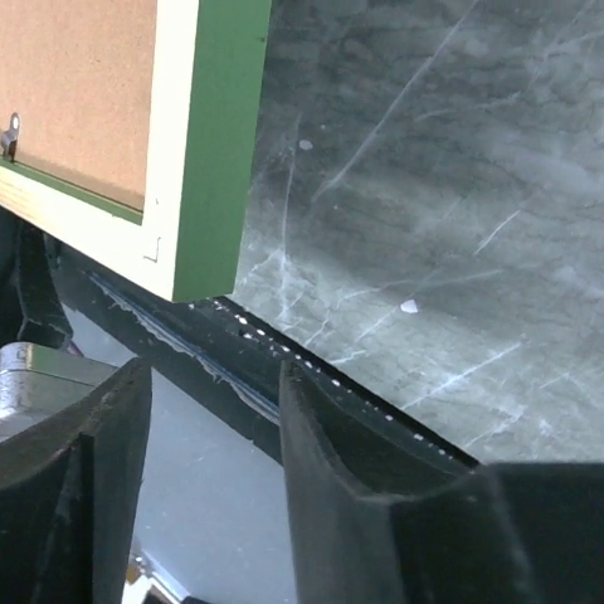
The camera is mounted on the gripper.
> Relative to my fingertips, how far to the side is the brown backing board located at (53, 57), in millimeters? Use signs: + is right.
-58
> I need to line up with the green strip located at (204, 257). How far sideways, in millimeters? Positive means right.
-2
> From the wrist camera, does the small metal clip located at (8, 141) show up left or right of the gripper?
left
